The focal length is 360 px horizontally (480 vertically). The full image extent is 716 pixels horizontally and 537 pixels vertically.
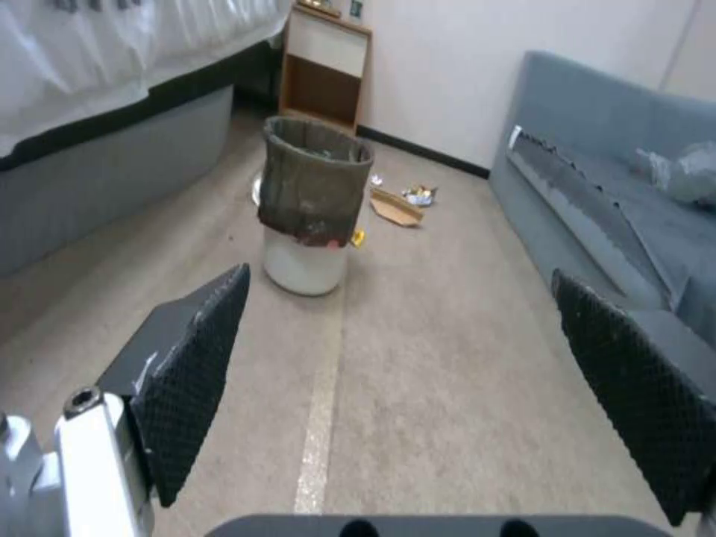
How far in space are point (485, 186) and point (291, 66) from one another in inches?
44.87

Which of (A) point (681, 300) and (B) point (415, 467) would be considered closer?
(B) point (415, 467)

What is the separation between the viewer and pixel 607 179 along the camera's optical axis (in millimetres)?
1194

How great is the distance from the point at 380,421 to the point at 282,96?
4.654 feet

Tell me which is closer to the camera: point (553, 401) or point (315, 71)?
point (553, 401)

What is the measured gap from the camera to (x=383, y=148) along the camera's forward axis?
2031 mm

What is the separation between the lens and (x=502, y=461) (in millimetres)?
642

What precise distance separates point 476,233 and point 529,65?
2.628 feet

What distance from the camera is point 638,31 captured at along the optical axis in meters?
1.785

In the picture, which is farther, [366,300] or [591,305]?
[366,300]

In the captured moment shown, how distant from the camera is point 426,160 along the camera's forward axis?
6.762 ft

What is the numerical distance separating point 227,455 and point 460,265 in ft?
2.896

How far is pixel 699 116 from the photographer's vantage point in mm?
1454

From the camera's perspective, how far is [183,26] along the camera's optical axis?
828mm

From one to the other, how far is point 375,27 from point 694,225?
1473mm

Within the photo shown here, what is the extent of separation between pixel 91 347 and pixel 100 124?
1.150 feet

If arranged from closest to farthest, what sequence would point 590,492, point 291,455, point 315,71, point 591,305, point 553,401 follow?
point 591,305
point 291,455
point 590,492
point 553,401
point 315,71

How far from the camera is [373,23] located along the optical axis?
6.097ft

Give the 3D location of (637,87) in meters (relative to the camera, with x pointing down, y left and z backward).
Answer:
(-0.653, -1.330, -1.706)

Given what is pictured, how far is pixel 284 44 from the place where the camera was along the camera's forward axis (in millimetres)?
1665

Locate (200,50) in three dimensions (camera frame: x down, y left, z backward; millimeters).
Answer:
(-432, 409, -942)

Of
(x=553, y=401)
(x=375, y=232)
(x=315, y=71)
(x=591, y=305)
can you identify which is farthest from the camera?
(x=315, y=71)

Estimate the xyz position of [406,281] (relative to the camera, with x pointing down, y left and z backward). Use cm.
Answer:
(2.2, -13.9, -101.7)
